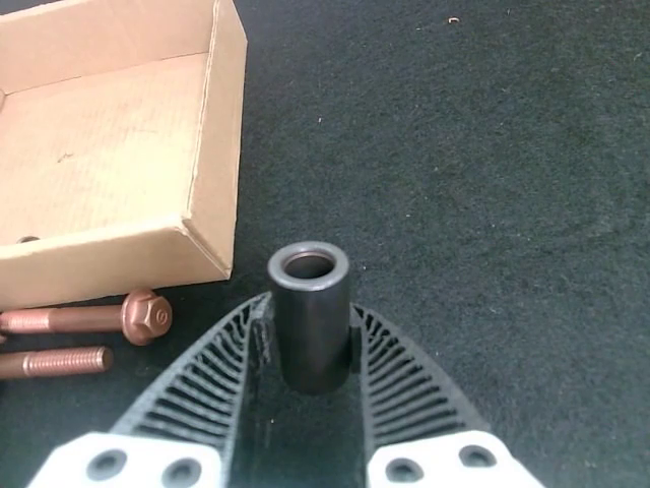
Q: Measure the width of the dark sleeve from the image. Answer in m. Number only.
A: 0.018
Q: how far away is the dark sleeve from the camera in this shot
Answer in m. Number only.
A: 0.109
